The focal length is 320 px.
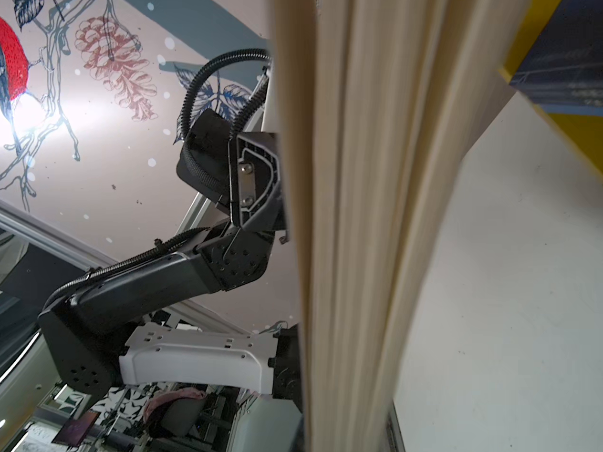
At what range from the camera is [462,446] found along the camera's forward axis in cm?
29.4

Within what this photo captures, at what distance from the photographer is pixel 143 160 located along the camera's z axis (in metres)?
0.693

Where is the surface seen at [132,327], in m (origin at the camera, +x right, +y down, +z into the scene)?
(-0.219, 0.126, 0.441)

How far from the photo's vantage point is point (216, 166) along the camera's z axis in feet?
1.045

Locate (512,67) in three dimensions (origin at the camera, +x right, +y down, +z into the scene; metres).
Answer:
(0.157, -0.110, 0.231)

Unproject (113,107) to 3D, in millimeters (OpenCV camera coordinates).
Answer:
(-350, -208, 661)

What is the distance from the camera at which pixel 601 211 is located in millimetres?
290

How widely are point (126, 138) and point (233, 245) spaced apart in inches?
18.51

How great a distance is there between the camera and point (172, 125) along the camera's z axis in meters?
0.666

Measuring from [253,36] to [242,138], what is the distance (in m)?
0.462

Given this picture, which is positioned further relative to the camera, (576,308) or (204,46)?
(204,46)

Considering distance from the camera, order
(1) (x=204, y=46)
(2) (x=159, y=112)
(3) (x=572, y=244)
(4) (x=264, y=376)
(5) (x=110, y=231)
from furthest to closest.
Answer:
(5) (x=110, y=231) > (2) (x=159, y=112) > (1) (x=204, y=46) > (4) (x=264, y=376) > (3) (x=572, y=244)

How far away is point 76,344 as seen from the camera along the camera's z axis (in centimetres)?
38.0

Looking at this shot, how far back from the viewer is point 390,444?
37.9 centimetres

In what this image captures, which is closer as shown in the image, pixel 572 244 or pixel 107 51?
pixel 572 244

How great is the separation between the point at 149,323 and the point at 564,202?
0.530m

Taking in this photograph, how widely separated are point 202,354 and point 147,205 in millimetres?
415

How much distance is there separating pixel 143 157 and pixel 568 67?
69.6 centimetres

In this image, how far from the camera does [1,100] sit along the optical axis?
66.8cm

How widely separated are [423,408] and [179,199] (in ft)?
1.954

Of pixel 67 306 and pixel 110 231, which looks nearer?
pixel 67 306

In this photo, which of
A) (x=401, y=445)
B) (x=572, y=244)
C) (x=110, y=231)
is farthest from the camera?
(x=110, y=231)

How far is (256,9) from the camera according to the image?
58.9 cm
